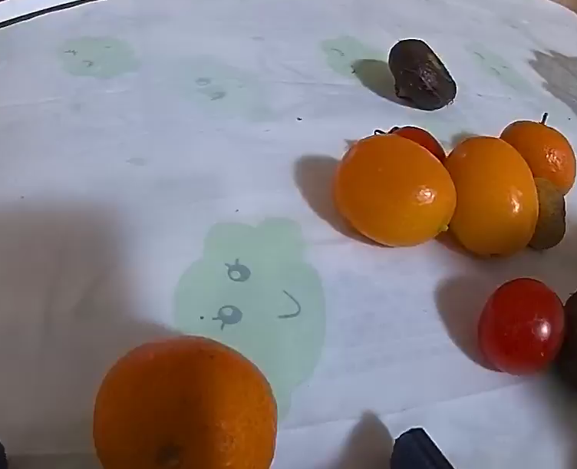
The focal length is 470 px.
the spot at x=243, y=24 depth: 11.5 in
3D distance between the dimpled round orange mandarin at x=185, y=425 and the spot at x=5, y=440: 2.3 in
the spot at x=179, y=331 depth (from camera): 5.1 in
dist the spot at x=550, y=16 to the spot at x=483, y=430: 23.8 in
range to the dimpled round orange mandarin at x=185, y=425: 3.1 in
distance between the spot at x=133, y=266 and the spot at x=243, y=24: 8.4 in
